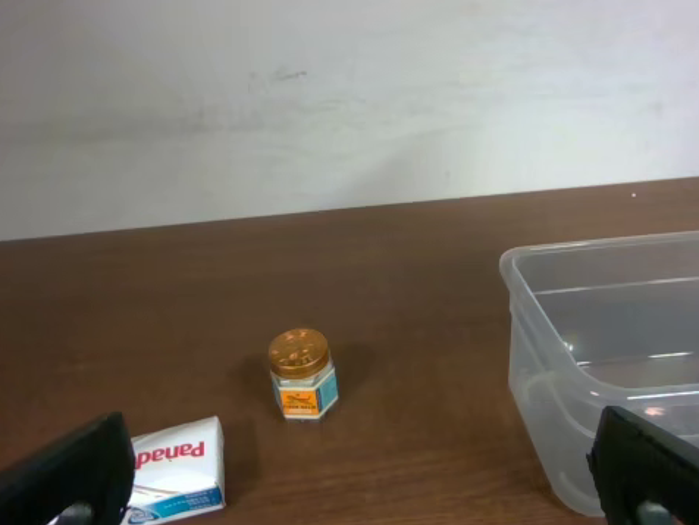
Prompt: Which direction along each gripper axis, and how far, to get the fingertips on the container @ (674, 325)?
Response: right: 0.212m, then down: 0.108m, then forward: 0.204m

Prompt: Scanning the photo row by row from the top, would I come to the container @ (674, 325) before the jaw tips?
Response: yes

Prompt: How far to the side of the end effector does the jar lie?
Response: left: 0.043m

